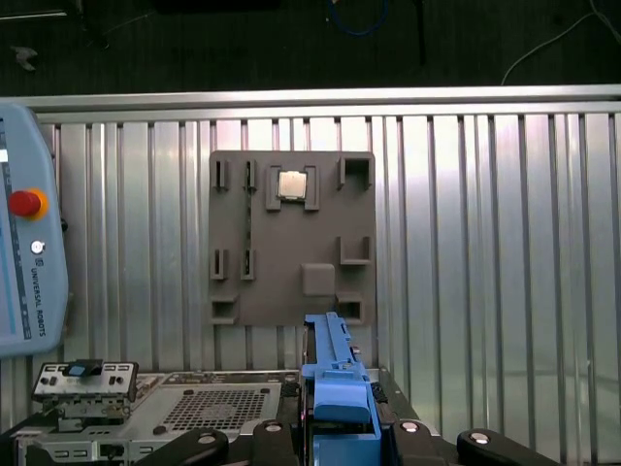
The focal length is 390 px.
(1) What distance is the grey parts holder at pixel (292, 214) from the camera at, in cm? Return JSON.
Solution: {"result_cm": 47.4}
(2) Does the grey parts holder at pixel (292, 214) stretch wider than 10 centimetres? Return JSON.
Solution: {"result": true}
